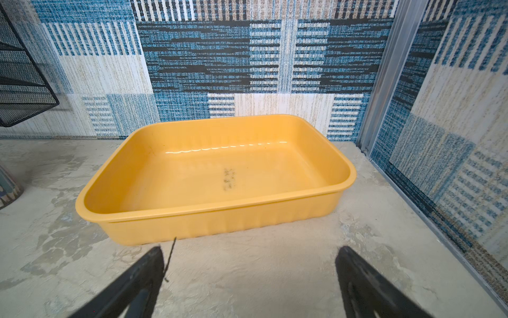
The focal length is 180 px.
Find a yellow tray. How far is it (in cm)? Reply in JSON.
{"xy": [193, 178], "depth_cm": 34.6}
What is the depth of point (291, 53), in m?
0.420
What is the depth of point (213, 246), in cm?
23.5
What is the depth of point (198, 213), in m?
0.211
